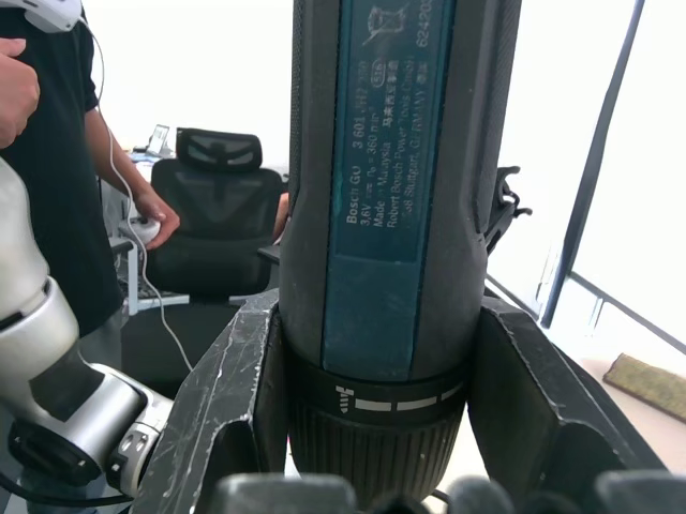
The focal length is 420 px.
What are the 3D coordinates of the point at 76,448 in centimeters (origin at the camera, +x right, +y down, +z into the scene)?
(-17.4, 12.6, 27.2)

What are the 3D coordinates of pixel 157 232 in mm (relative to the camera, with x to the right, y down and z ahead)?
(-346, -40, 777)

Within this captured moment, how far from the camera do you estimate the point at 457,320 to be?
0.231ft

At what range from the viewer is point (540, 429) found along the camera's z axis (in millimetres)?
59

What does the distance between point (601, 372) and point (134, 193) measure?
853 millimetres

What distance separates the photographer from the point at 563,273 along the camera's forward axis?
4.705ft

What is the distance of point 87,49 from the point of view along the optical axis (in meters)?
0.683

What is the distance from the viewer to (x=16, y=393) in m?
0.267

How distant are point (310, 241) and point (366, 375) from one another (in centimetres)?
2.4

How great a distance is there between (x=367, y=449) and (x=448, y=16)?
72 millimetres

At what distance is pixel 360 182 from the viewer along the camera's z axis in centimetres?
6.2

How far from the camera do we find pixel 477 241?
67mm

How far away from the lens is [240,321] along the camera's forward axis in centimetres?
7.6

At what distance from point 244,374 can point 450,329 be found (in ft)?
0.111

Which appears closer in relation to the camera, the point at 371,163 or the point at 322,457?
the point at 371,163

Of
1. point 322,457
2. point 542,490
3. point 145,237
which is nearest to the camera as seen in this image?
point 542,490

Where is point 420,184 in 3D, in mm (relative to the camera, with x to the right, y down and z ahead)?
(11, -10, 61)

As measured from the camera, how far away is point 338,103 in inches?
2.38

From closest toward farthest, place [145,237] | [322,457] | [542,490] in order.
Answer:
1. [542,490]
2. [322,457]
3. [145,237]

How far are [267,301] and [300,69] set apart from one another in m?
0.044

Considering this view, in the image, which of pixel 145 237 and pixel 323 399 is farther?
pixel 145 237

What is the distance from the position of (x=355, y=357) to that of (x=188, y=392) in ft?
0.086

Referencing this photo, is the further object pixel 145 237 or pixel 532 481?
pixel 145 237
